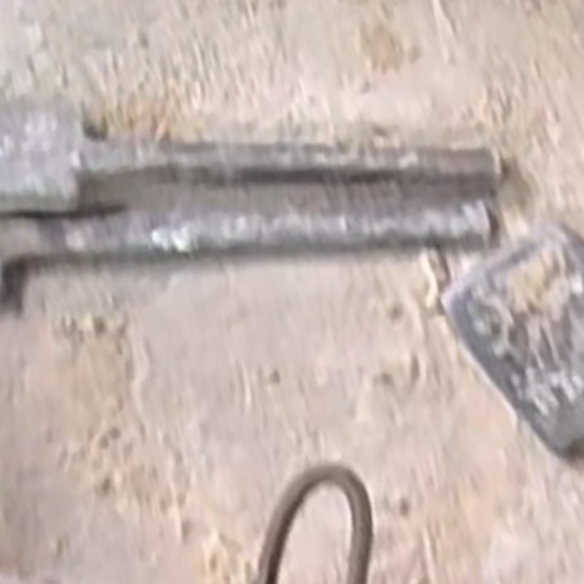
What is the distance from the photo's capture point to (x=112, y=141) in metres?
0.620

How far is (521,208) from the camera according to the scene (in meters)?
0.614

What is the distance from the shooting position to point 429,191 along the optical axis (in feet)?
2.006

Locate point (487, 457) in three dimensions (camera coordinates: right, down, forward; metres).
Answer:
(0.088, 0.074, 0.581)

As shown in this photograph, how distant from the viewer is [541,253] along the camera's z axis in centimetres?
59.8

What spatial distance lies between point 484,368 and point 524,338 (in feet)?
0.076

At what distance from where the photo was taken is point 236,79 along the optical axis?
2.082 ft

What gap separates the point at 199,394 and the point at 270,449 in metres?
0.042

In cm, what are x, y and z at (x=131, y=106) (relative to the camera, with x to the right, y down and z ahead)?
(-8.2, -9.4, 63.4)

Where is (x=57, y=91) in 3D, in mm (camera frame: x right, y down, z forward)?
(-120, -102, 636)

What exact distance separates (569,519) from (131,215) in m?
0.246

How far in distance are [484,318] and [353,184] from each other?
0.295 feet

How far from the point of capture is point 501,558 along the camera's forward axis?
56.7cm

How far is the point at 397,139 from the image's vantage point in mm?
624

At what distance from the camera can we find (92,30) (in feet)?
2.111

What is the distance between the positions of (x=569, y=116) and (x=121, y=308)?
24.1 cm

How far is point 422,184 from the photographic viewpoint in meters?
0.609

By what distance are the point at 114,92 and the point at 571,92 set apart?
0.759ft
